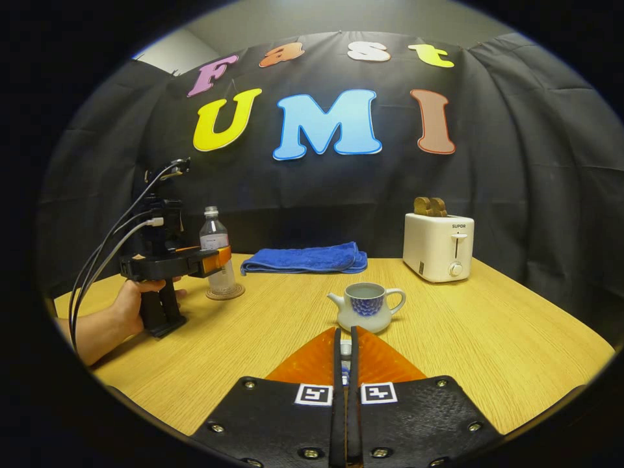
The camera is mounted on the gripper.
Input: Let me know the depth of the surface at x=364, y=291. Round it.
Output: 29 centimeters
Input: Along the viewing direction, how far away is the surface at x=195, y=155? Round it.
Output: 69 centimeters
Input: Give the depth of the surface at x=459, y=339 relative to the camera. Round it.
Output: 19 centimeters
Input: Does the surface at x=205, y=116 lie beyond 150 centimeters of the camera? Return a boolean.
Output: false
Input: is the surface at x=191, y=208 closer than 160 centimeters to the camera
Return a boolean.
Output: true
